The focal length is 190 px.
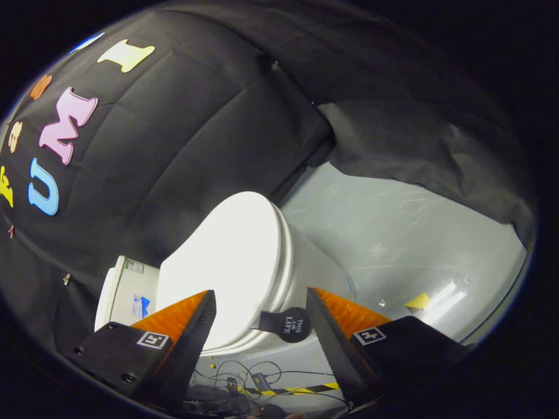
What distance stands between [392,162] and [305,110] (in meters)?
0.474

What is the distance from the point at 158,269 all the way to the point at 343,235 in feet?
2.714

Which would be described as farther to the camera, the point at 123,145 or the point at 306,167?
the point at 306,167

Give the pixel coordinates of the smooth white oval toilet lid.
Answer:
(233, 262)

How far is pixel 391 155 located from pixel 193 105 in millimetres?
837

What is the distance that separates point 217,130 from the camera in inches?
26.53

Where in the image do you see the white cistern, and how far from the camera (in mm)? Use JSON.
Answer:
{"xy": [122, 291], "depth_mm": 369}

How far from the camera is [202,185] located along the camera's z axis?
0.795 m

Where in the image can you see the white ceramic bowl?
(314,273)

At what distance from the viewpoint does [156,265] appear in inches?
36.90

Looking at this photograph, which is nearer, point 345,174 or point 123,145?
point 123,145

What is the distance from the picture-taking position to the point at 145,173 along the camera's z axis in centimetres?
63.5

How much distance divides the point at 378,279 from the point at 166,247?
1075 millimetres

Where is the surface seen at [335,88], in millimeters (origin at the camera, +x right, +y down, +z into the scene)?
(221, -506, 523)

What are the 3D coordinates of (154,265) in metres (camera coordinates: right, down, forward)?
(-0.773, 0.406, 0.932)

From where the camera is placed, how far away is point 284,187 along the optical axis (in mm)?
1067

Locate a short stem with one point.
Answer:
[286,323]

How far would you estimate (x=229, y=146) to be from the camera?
0.739m

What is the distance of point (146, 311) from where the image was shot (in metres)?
0.382

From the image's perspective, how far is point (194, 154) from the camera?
69.2 centimetres
